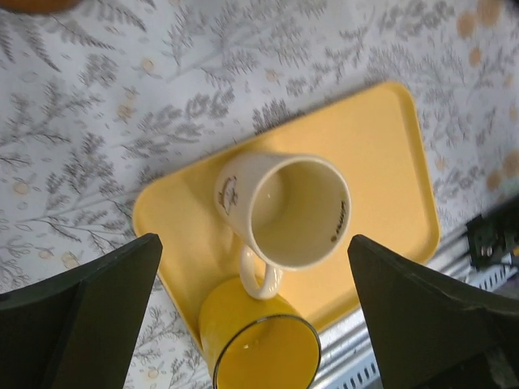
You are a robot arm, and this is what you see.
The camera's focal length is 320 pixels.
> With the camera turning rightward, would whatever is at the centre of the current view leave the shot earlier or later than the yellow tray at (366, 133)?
Earlier
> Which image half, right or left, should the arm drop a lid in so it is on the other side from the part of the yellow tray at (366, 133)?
Left
